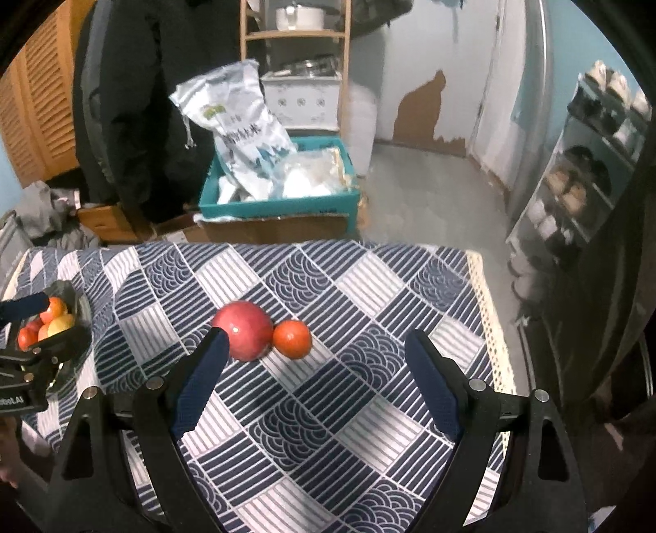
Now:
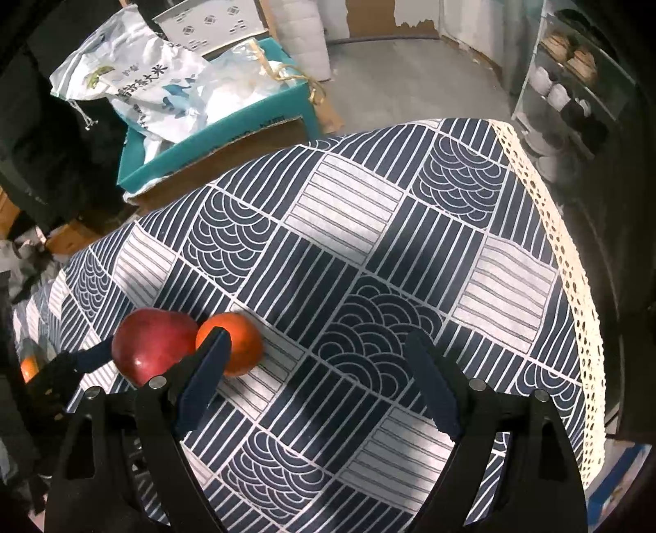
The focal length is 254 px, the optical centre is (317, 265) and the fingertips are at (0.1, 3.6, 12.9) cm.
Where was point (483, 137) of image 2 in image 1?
[458, 261]
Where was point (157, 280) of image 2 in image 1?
[237, 290]
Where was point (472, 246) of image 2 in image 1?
[435, 320]
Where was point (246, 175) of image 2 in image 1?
[319, 249]
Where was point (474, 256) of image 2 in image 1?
[435, 325]
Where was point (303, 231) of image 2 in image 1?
[345, 291]
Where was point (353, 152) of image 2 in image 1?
[383, 255]
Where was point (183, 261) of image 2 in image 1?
[263, 285]
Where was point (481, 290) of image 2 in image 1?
[435, 343]
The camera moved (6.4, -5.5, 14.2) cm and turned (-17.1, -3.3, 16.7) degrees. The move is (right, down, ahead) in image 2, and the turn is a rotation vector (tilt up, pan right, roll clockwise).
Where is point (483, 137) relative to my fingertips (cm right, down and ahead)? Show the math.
Match in image 1: (458, 261)
Lens distortion: too large to triangulate
Depth ≈ 17.3 cm
Right of the camera ≈ 15.2 cm
Down from the camera ≈ -11.7 cm
From the fingertips = (right, down, depth) − fingertips = (15.2, -11.7, 17.3) − (0.1, 3.6, 12.9) = (15.1, -15.3, 4.4) cm
Between the fingers? no
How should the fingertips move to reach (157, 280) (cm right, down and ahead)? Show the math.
Match in image 1: (237, 290)
Lens distortion: too large to triangulate
Depth ≈ 21.3 cm
Right of the camera ≈ -15.7 cm
Down from the camera ≈ 1.5 cm
From the fingertips = (right, down, depth) − fingertips = (-15.7, 1.5, 21.3) − (0.1, 3.6, 12.9) = (-15.8, -2.1, 8.4) cm
Between the fingers? no
